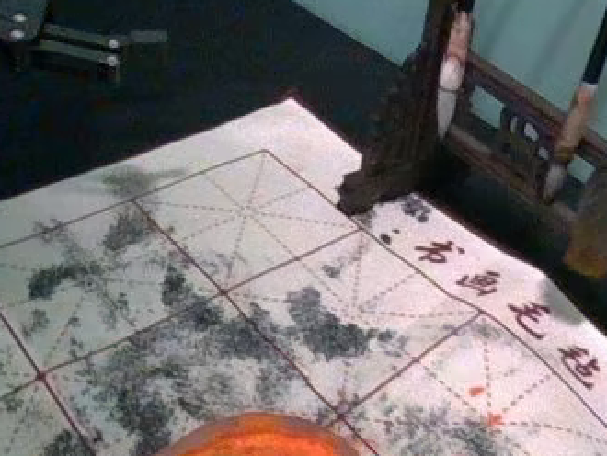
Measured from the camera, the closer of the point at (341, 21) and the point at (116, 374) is the point at (116, 374).
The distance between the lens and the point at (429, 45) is 39.8 centimetres.
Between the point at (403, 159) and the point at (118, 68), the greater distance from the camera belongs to the point at (403, 159).
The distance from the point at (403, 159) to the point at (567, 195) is 10.7 centimetres.
